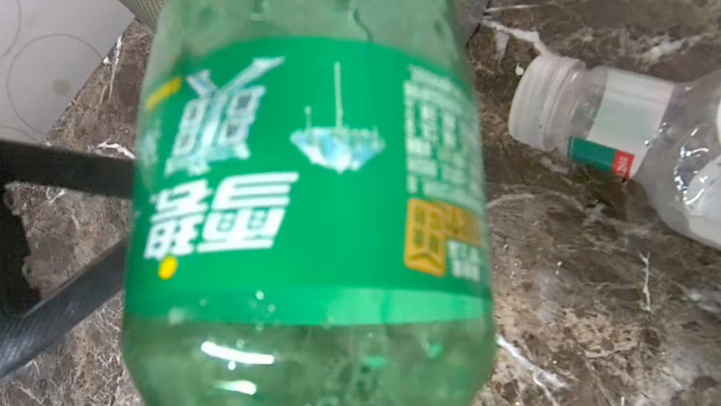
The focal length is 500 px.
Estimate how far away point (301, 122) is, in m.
0.07
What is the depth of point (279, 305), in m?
0.06
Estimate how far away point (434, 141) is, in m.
0.07
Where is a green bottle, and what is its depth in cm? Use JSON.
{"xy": [314, 298], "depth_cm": 6.0}
